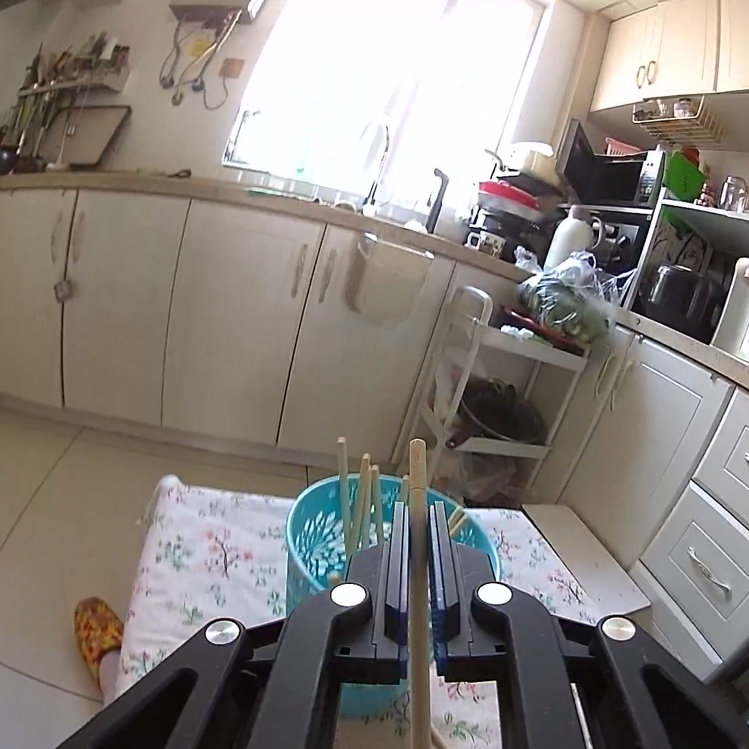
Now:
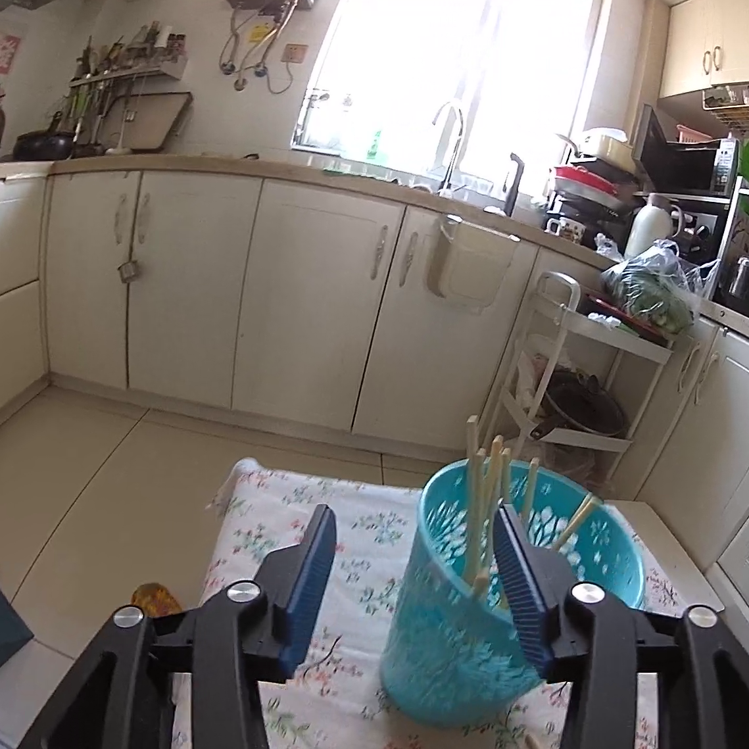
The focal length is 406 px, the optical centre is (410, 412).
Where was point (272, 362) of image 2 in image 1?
[198, 379]
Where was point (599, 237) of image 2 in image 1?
[519, 250]
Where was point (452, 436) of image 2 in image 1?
[374, 448]
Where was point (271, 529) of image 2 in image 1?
[188, 540]
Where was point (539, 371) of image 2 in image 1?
[455, 383]
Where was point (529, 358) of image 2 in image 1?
[446, 370]
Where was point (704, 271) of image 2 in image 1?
[621, 281]
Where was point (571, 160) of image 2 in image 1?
[496, 174]
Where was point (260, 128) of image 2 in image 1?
[194, 144]
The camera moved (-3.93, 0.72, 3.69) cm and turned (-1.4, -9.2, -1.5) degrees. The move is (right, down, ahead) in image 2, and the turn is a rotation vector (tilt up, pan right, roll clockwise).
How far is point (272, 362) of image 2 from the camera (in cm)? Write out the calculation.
Match in image 1: (198, 379)
Lens distortion: too large to triangulate
Depth by eye ≈ 107.3 cm
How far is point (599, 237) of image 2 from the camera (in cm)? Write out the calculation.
Match in image 1: (519, 250)
Lens distortion: too large to triangulate
Depth by eye ≈ 109.6 cm
